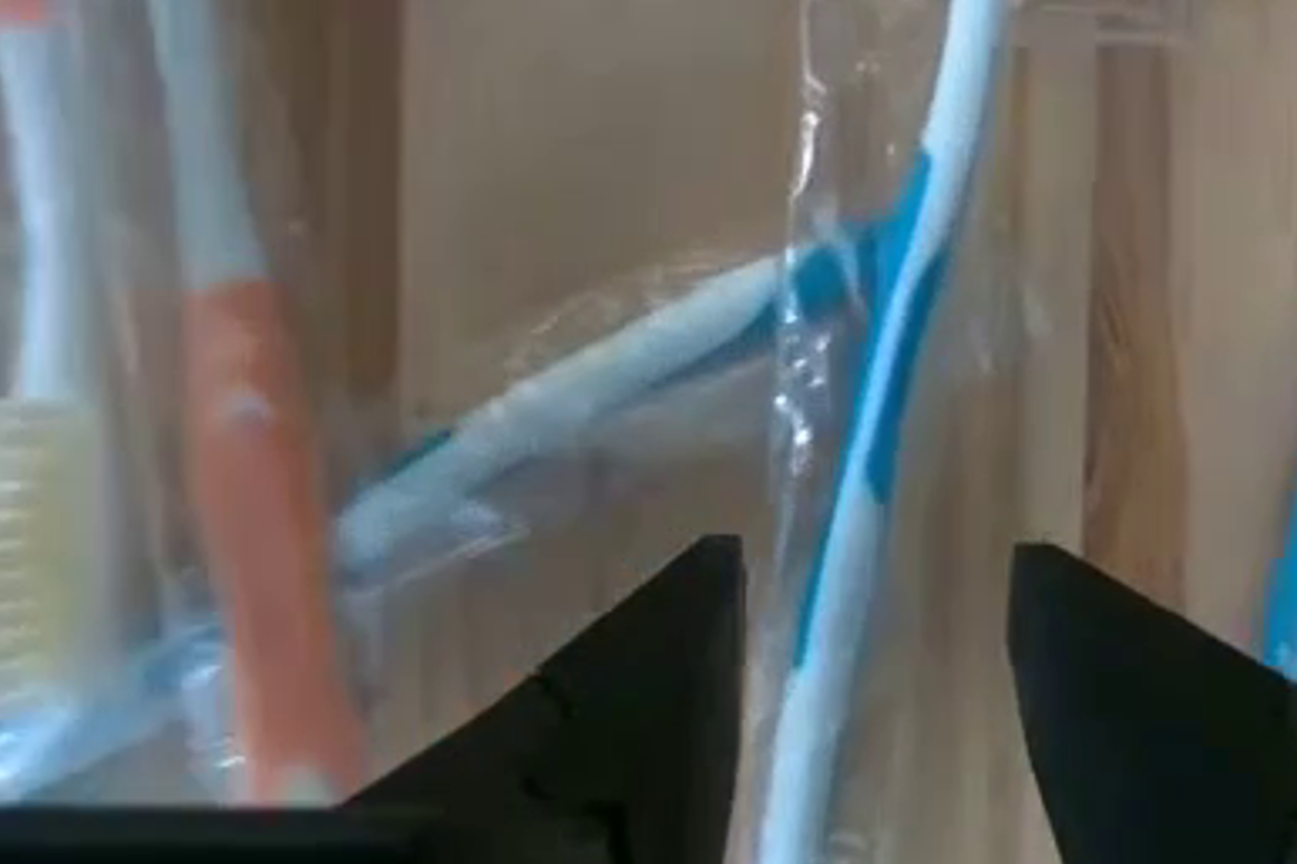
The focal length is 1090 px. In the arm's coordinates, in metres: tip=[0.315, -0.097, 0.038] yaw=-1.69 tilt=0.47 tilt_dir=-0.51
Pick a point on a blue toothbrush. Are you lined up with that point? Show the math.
Blue toothbrush: pixel (882, 381)
Going straight down, the gripper lands at: (825, 591)
Gap right in the image ≈ 0.006 m
Gap up in the image ≈ 0.025 m
Image right, in the arm's axes = (cos(yaw), sin(yaw)) = (cos(-1.69), sin(-1.69)) = (-0.119, -0.993)
Image up, in the arm's axes = (-sin(yaw), cos(yaw)) = (0.993, -0.119)
Move = gap right * image right + gap up * image up = 0.006 * (-0.119, -0.993) + 0.025 * (0.993, -0.119) = (0.024, -0.009) m
Target = tip + move = (0.315, -0.097) + (0.024, -0.009) = (0.339, -0.106) m
Distance to move = sqrt(0.024^2 + (-0.009)^2) = 0.026 m
Lined up (within 0.02 m)? 0.026 >= 0.02, so no
